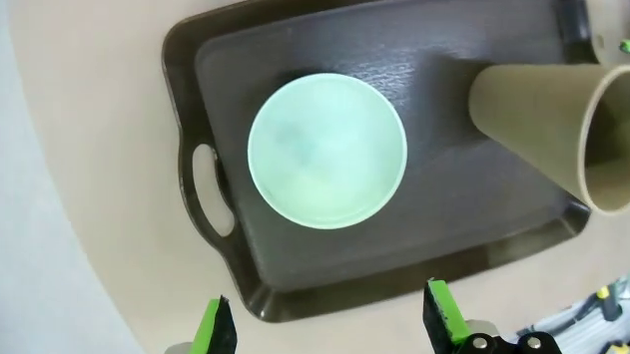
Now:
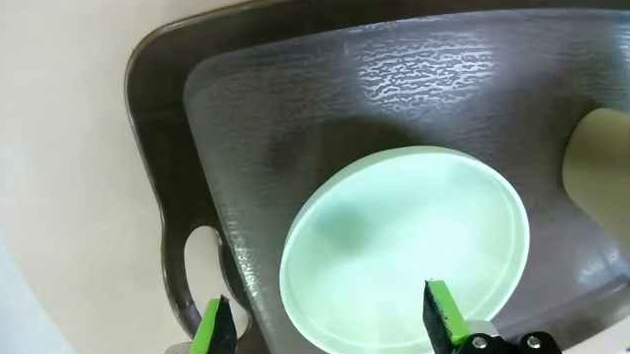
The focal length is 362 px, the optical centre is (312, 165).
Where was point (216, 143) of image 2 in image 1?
[214, 91]
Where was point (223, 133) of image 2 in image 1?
[218, 84]
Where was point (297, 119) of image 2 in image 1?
[262, 74]
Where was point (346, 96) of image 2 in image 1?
[292, 59]
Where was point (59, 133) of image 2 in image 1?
[113, 89]
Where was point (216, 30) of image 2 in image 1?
[214, 23]
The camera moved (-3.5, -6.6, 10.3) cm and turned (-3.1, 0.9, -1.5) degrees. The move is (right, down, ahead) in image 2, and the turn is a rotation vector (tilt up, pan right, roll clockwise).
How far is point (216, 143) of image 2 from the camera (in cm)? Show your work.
Match in image 1: (214, 91)
Lens distortion: small
With the camera's turn undone = (214, 91) rotated by (3.1, -0.9, 1.5) degrees = (209, 67)
Shift in y = 67 - 143 = -76 px
Pixels from centre = 67 - 165 = -98 px
Depth = (focal length · move down - pixels from centre · move ahead) / shift = (362 · (-6.6) - (-98) · 10.3) / (-76) = (-2389.2 - (-1009.4)) / (-76) = -1379.8 / (-76) = 18.2 cm
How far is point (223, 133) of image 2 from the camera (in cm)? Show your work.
Match in image 1: (218, 84)
Lens distortion: small
With the camera's turn undone = (218, 84) rotated by (3.1, -0.9, 1.5) degrees = (213, 60)
Shift in y = 60 - 133 = -73 px
Pixels from centre = 60 - 165 = -105 px
Depth = (focal length · move down - pixels from centre · move ahead) / shift = (362 · (-6.6) - (-105) · 10.3) / (-73) = (-2389.2 - (-1081.5)) / (-73) = -1307.7 / (-73) = 17.9 cm
